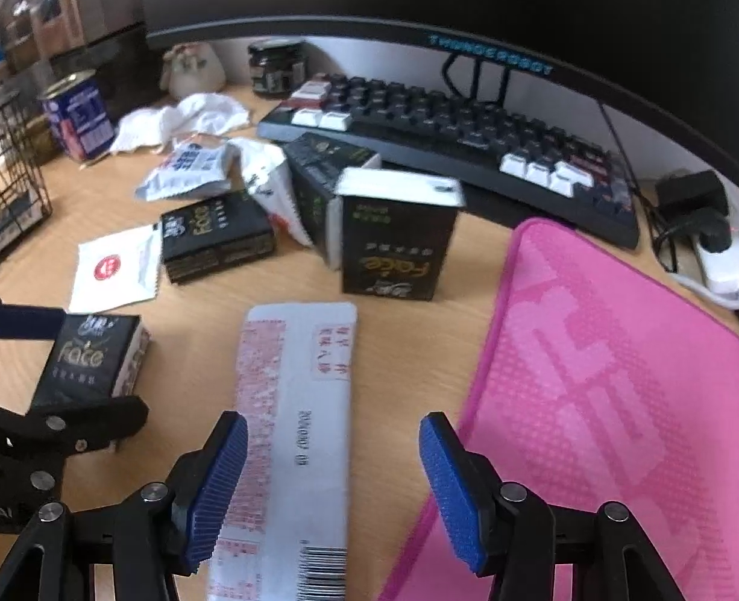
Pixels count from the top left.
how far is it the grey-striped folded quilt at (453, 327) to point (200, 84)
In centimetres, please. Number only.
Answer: Not in this picture
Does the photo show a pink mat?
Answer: Yep
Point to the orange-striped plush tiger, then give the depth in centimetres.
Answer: Not found
